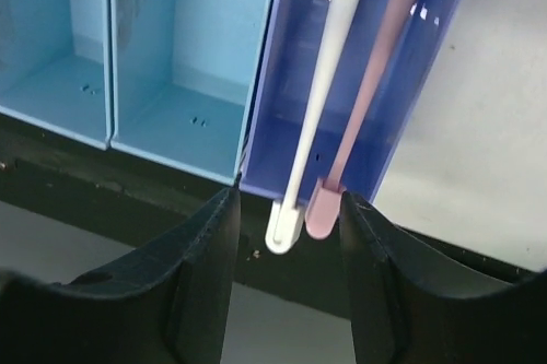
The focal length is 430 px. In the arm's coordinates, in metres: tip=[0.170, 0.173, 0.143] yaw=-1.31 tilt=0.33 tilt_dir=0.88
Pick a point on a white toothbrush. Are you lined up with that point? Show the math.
White toothbrush: at (329, 78)
Where the gripper would land: (324, 81)
Offset right in the picture ≈ 0.002 m
Offset up in the picture ≈ 0.000 m
Picture right, in the arm's axes = (cos(yaw), sin(yaw)) = (cos(-1.31), sin(-1.31)) = (0.258, -0.966)
Picture up, in the arm's axes = (-sin(yaw), cos(yaw)) = (0.966, 0.258)
Move = offset right · picture right + offset up · picture up = 0.002 · (0.258, -0.966) + 0.000 · (0.966, 0.258) = (0.001, -0.002) m
Goal = tip + move = (0.170, 0.173) + (0.001, -0.002) = (0.171, 0.171) m
Distance to move = √(0.001² + (-0.002)²) = 0.002 m
Lined up (within 0.02 m)? 0.002 < 0.02, so yes
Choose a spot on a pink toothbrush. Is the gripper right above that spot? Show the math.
Pink toothbrush: at (376, 61)
Where the gripper would land: (324, 81)
Offset right in the picture ≈ 0.025 m
Offset up in the picture ≈ 0.011 m
Picture right, in the arm's axes = (cos(yaw), sin(yaw)) = (cos(-1.31), sin(-1.31)) = (0.258, -0.966)
Picture up, in the arm's axes = (-sin(yaw), cos(yaw)) = (0.966, 0.258)
Move = offset right · picture right + offset up · picture up = 0.025 · (0.258, -0.966) + 0.011 · (0.966, 0.258) = (0.017, -0.021) m
Goal = tip + move = (0.170, 0.173) + (0.017, -0.021) = (0.187, 0.152) m
Distance to move = √(0.017² + (-0.021)²) = 0.027 m
Lined up (within 0.02 m)? 0.027 ≥ 0.02, so no
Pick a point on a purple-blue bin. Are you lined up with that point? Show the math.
Purple-blue bin: at (453, 1)
Where the gripper would land: (324, 81)
Offset right in the picture ≈ 0.053 m
Offset up in the picture ≈ 0.050 m
Picture right, in the arm's axes = (cos(yaw), sin(yaw)) = (cos(-1.31), sin(-1.31)) = (0.258, -0.966)
Picture up, in the arm's axes = (-sin(yaw), cos(yaw)) = (0.966, 0.258)
Move = offset right · picture right + offset up · picture up = 0.053 · (0.258, -0.966) + 0.050 · (0.966, 0.258) = (0.062, -0.038) m
Goal = tip + move = (0.170, 0.173) + (0.062, -0.038) = (0.232, 0.135) m
Distance to move = √(0.062² + (-0.038)²) = 0.073 m
Lined up (within 0.02 m)? 0.073 ≥ 0.02, so no
